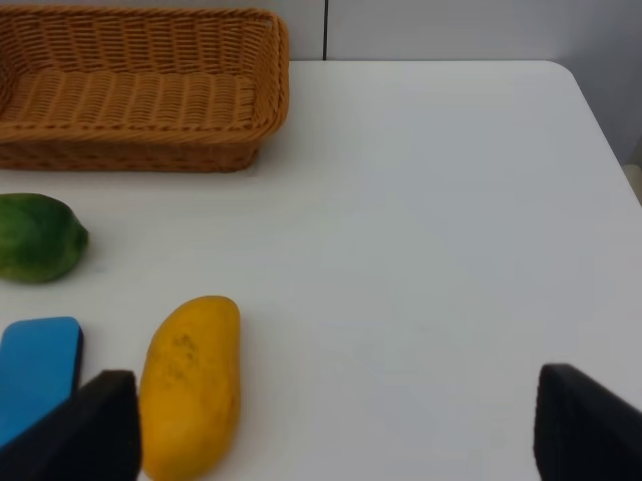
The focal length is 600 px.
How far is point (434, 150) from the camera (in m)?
0.570
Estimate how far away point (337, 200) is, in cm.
52.3
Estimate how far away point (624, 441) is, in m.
0.088
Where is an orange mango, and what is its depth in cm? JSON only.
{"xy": [191, 386], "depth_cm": 34.9}
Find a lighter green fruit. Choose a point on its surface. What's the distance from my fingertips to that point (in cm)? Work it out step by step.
Where the fingertips would meet: at (344, 399), depth ~ 12.0 cm
Lighter green fruit: at (38, 236), depth ~ 42.1 cm
Forward = object depth - fingertip depth = 42.1 - 12.0 = 30.1 cm
Right of the fingertips ~ -19.9 cm
Down from the fingertips ~ -3.5 cm
Straight-line distance = sqrt(forward**2 + right**2 + down**2) = sqrt(30.1**2 + (-19.9)**2 + (-3.5)**2) = 36.3 cm
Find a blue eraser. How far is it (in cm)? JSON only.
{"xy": [34, 371], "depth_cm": 39.1}
